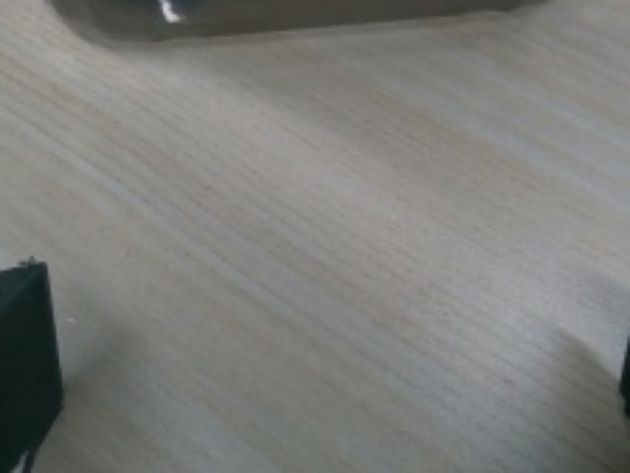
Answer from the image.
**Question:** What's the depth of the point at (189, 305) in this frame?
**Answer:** About 4.1 inches.

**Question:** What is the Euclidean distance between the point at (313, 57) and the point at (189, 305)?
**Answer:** About 2.4 inches.

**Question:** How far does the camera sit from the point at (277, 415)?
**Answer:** About 3.8 inches.

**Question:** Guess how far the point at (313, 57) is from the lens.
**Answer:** About 5.2 inches.

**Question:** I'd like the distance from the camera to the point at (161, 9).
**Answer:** About 5.2 inches.

